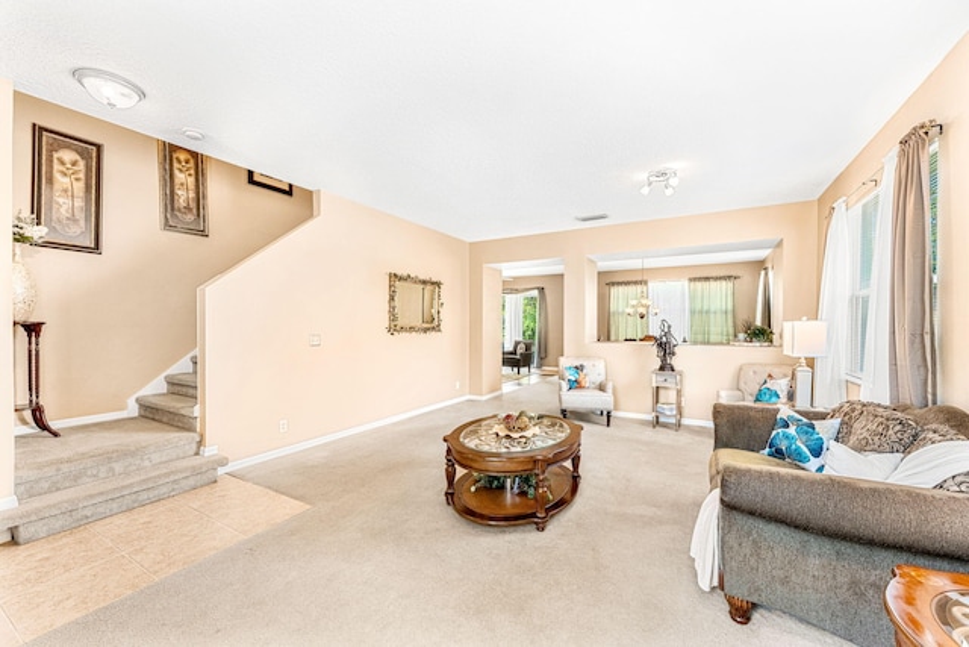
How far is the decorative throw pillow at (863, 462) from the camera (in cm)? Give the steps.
Endpoints: (824, 455), (895, 469)
Real size ≈ 35.3 cm
Size in pixels = √((895 - 824)² + (469 - 455)²) = 72 px
Focal length ≈ 370 px
Depth = focal length × real size / size in pixels = 370 × 35.3 / 72 = 181.4 cm
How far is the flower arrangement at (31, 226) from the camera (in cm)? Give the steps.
Endpoints: (11, 228), (47, 228)
Real size ≈ 26.5 cm
Size in pixels = 47 - 11 = 36 px
Depth = focal length × real size / size in pixels = 370 × 26.5 / 36 = 272.4 cm
